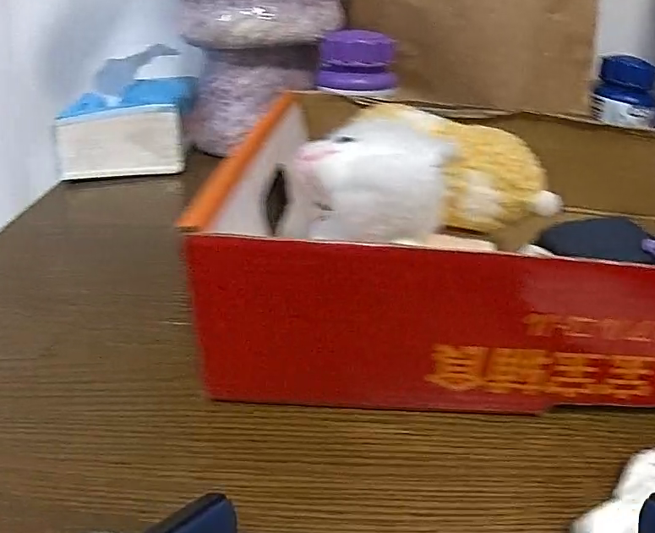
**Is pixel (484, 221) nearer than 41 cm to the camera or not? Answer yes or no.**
Yes.

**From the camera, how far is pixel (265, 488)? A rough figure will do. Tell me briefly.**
Somewhere near 20 cm.

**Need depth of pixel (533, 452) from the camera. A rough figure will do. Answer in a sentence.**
I'd estimate 21 cm.

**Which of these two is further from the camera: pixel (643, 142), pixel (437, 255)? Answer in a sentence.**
The farther one is pixel (643, 142).

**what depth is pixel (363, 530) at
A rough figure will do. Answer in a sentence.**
It's roughly 18 cm from the lens.

